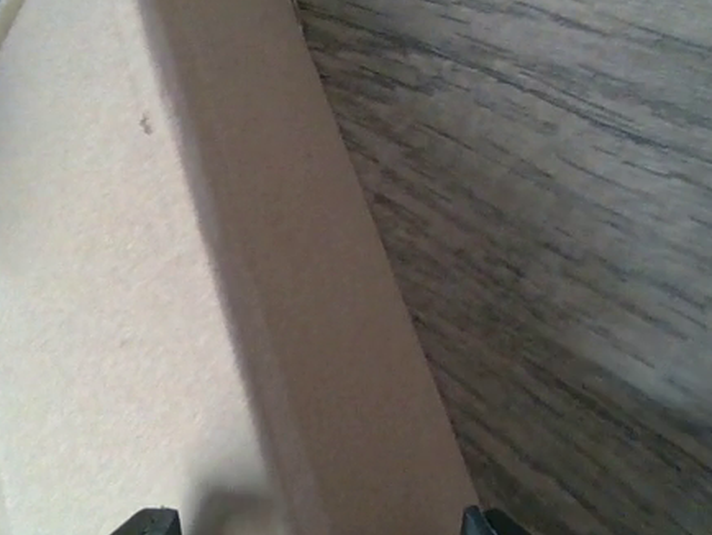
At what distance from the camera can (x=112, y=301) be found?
10.8 centimetres

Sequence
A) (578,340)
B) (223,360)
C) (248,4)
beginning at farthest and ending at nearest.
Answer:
(248,4)
(578,340)
(223,360)

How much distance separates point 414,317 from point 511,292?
2.2 centimetres

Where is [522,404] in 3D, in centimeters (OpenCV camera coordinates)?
(3.0, 2.5, 11.7)

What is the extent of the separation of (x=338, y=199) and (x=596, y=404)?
0.063 metres

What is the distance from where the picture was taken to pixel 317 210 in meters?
0.118

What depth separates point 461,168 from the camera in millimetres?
129

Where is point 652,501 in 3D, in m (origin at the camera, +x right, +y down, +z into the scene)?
(0.047, 0.037, 0.102)

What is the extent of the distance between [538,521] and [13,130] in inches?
5.29

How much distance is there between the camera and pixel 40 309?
0.418 feet

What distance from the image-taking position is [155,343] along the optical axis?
0.325ft

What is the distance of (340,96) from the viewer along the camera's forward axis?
0.494ft

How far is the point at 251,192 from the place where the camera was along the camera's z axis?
10.4 centimetres

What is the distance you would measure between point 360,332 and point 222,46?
0.058m

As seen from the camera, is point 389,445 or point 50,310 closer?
point 389,445

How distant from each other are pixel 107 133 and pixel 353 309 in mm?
53

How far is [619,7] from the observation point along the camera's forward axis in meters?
0.112

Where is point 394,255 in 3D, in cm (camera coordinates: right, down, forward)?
(0.8, -0.2, 13.8)

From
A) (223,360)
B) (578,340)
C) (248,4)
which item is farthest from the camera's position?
(248,4)

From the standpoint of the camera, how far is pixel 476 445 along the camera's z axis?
12.2cm

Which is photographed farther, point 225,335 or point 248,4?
point 248,4

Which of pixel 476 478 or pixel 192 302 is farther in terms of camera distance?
pixel 476 478

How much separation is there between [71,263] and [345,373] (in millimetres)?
58
